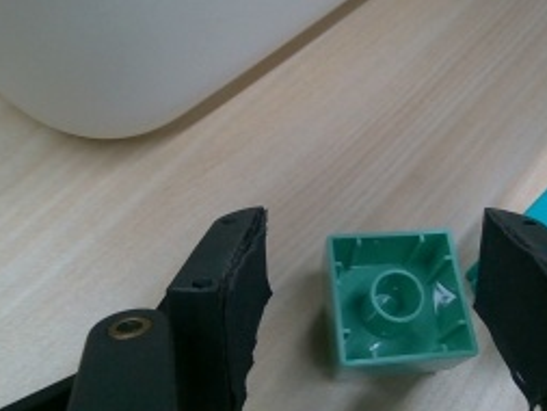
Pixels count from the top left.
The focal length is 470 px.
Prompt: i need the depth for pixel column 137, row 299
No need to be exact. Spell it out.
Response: one hundred thirty-one millimetres

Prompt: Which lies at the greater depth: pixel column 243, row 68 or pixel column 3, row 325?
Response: pixel column 243, row 68

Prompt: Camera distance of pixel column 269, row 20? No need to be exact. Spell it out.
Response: one hundred forty-seven millimetres

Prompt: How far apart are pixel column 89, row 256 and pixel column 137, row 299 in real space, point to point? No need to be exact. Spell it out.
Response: nineteen millimetres

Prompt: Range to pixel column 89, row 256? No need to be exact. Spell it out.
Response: one hundred thirty-eight millimetres

